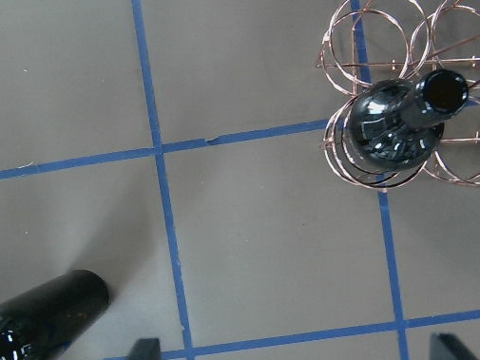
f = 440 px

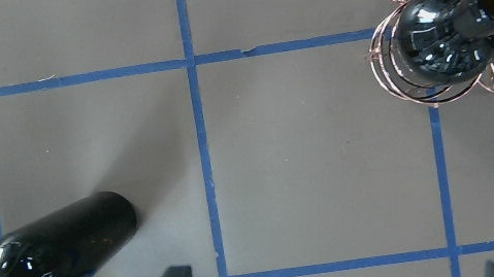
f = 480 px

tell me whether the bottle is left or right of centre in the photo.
Left.
